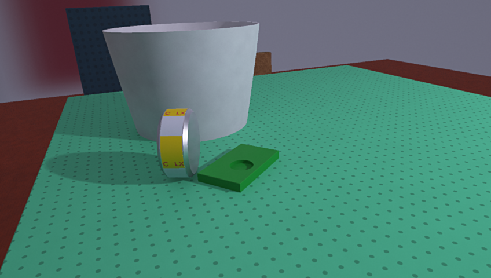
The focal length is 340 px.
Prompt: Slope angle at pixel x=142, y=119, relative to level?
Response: Approximately 80 deg

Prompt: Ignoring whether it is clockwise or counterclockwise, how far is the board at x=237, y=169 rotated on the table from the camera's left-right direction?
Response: Approximately 60 deg

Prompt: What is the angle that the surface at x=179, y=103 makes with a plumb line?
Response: Approximately 9 deg

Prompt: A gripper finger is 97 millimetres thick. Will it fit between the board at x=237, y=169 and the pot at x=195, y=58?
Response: No

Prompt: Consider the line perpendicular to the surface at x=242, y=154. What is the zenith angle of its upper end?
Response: Approximately 0 deg

